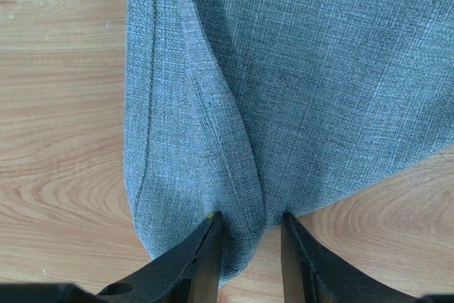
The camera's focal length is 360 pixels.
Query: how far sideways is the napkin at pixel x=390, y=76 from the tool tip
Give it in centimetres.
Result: right: 4.6 centimetres
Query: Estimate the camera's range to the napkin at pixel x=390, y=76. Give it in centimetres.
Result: 11.8 centimetres
